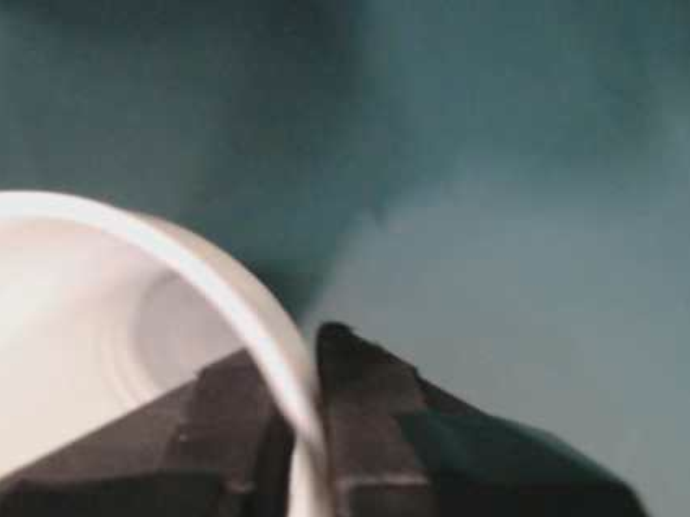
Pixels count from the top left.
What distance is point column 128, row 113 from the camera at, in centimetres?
18.7
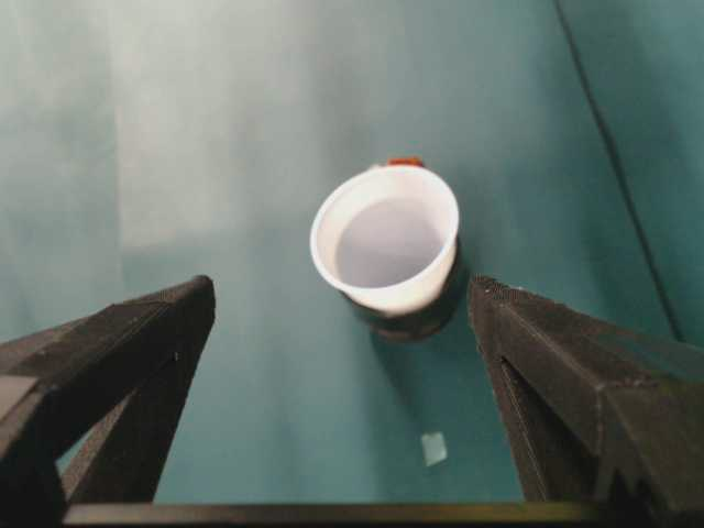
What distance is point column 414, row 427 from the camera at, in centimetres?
41.1
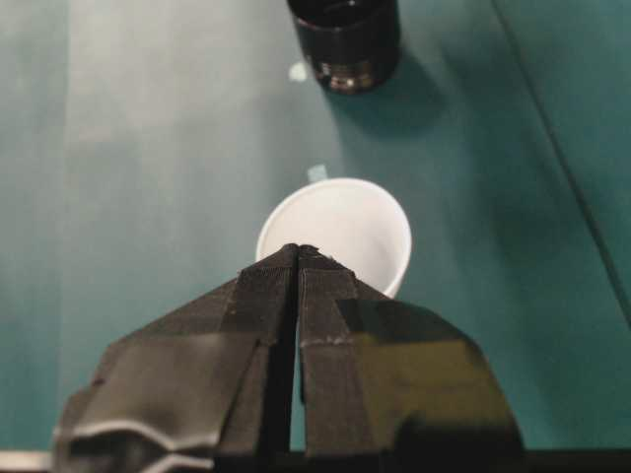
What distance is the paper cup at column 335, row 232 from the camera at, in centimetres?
36.2
